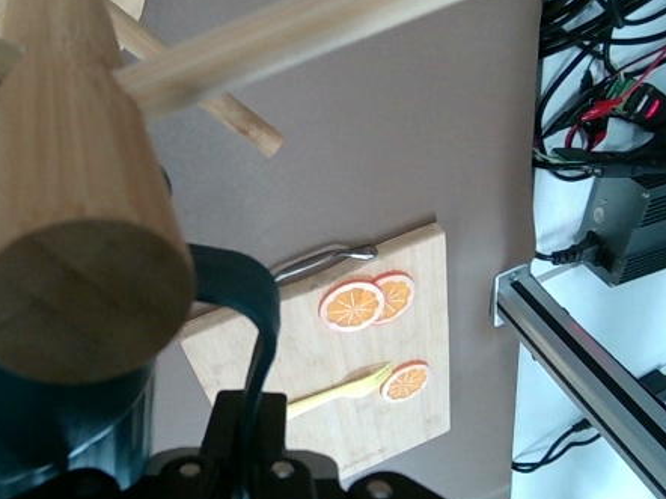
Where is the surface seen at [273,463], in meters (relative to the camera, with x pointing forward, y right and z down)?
(0.123, -0.013, 0.045)

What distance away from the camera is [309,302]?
1.608 feet

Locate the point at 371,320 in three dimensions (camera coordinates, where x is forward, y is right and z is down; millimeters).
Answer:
(523, 33, 62)

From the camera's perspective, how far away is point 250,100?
37.4cm

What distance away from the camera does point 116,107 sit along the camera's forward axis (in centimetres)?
8.1

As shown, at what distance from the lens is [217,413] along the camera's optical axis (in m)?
0.147

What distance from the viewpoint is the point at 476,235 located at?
545mm

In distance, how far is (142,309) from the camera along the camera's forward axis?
6.6 cm

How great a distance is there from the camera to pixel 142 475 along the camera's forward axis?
0.398ft

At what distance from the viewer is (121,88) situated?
0.290ft

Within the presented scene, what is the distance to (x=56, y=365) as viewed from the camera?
0.066 metres

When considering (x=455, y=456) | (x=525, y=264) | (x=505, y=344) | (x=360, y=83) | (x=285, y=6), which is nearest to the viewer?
(x=285, y=6)

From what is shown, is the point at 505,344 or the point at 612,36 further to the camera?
the point at 505,344

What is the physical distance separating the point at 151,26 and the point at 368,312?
11.73 inches

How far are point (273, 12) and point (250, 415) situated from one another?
89 millimetres

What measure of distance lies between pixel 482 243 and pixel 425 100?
177 millimetres

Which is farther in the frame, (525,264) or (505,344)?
(505,344)

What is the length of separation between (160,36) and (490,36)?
0.764ft

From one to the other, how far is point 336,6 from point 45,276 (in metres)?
0.055

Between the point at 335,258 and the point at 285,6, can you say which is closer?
the point at 285,6

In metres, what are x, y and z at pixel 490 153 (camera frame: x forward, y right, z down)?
(0.488, 0.128, -0.080)

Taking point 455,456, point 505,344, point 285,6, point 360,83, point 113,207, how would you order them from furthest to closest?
point 455,456, point 505,344, point 360,83, point 285,6, point 113,207

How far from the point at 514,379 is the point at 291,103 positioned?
50.9cm
